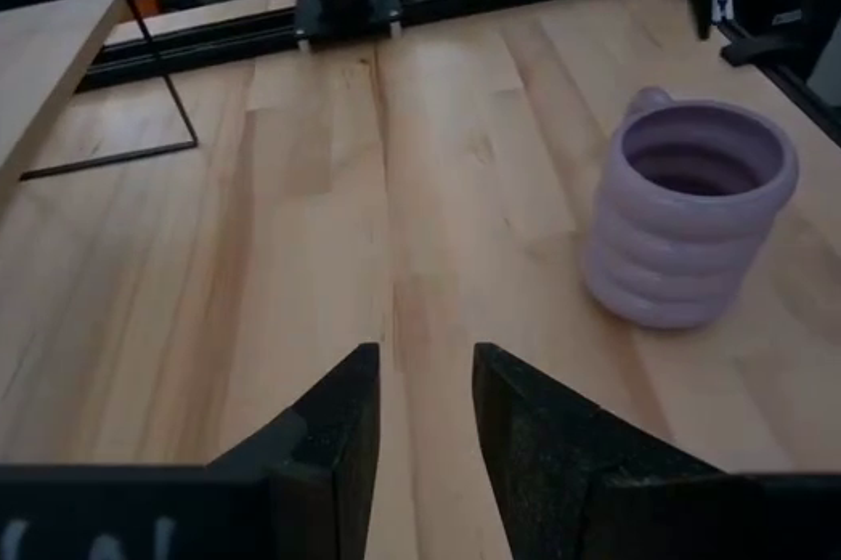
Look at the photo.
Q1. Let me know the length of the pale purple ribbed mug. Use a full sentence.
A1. The real-world length of the pale purple ribbed mug comes to approximately 120 mm.

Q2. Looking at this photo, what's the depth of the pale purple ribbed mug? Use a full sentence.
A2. Relative to the camera, the pale purple ribbed mug sits at a depth of 282 mm.

